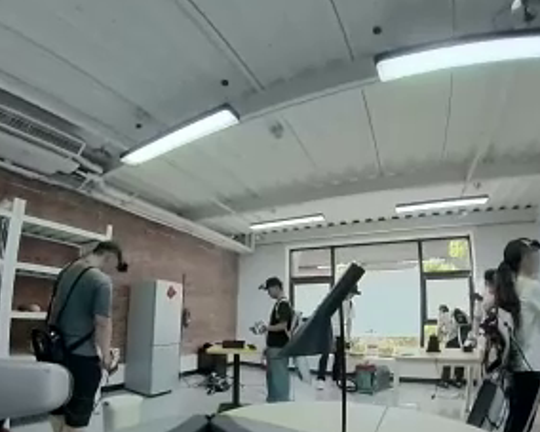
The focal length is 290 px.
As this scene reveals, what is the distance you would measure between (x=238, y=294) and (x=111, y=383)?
119.41 inches

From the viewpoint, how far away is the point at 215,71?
6.201 feet

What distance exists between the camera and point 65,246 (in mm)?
2481

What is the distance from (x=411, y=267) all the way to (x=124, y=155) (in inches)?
172.99

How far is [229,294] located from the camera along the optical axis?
4.962 meters

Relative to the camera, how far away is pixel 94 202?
2.935 m

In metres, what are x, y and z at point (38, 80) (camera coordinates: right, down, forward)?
(-1.589, -1.075, 1.645)

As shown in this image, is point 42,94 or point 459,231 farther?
point 459,231

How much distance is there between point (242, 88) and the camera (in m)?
2.064

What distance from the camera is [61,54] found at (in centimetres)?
150.7

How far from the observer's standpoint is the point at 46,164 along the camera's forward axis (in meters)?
2.221

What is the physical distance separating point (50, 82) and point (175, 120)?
1023mm

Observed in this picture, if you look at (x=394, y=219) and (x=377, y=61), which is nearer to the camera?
(x=377, y=61)

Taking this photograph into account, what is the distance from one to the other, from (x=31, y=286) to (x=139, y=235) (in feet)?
5.118

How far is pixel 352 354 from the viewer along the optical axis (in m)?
4.376

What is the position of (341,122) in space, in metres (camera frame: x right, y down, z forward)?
(0.611, -0.796, 2.498)
